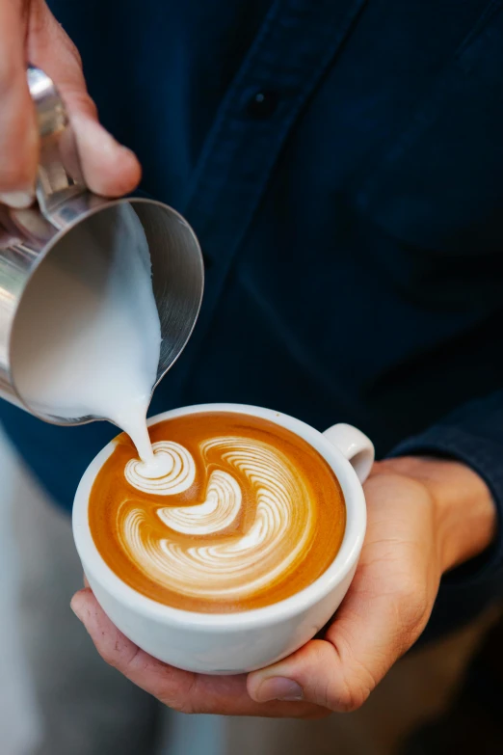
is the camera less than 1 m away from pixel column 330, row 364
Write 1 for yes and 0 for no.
1
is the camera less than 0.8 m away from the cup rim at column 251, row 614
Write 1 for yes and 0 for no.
1
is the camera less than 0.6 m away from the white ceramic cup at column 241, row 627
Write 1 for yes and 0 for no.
1
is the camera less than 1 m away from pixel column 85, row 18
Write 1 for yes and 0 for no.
1
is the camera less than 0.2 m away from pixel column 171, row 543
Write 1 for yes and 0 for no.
0
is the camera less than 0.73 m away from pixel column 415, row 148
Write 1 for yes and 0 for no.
1
